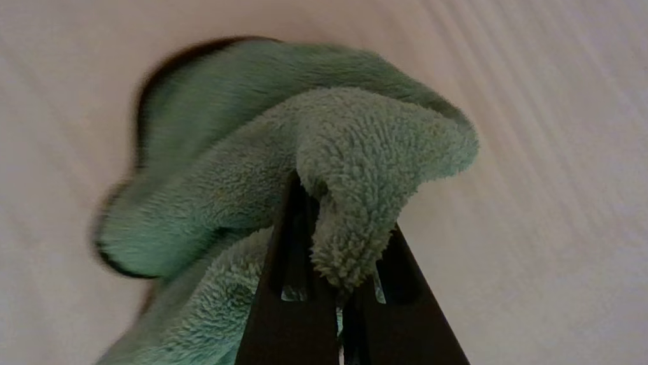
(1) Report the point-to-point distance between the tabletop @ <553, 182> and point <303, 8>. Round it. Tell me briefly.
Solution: Estimated: 5 inches.
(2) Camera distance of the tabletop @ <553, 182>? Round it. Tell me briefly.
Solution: Roughly 7 inches.
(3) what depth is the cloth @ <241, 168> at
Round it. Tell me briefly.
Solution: Maybe 6 inches.
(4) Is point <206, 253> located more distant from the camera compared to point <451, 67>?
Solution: No.
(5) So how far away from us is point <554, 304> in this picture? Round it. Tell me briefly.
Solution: 7 inches from the camera.
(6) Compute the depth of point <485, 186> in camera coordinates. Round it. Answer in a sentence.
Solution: Point <485, 186> sits about 7 inches away.
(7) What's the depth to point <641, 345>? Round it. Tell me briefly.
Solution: Somewhere near 7 inches.
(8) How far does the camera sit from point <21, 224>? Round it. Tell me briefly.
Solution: Around 7 inches.
